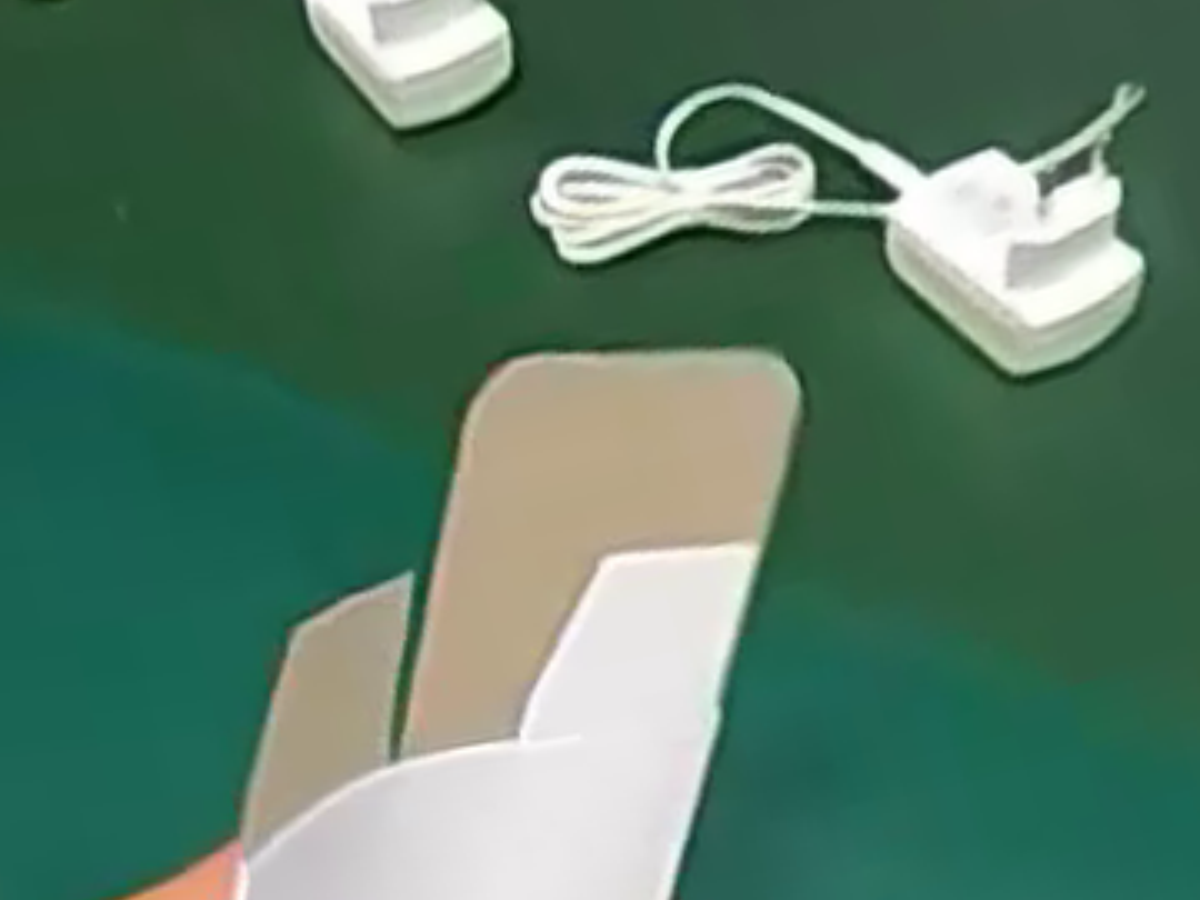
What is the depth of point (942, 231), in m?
0.600
